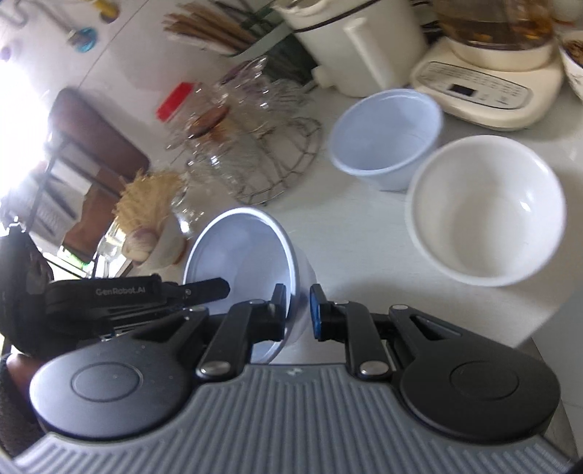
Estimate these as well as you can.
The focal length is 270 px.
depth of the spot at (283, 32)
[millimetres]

about 361 mm

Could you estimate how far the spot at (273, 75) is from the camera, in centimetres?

about 42.0 cm

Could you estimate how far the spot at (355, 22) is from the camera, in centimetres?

about 21.0 cm

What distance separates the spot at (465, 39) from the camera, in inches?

about 7.5 in

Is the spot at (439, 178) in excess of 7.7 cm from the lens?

yes

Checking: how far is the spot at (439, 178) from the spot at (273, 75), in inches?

about 14.0 in

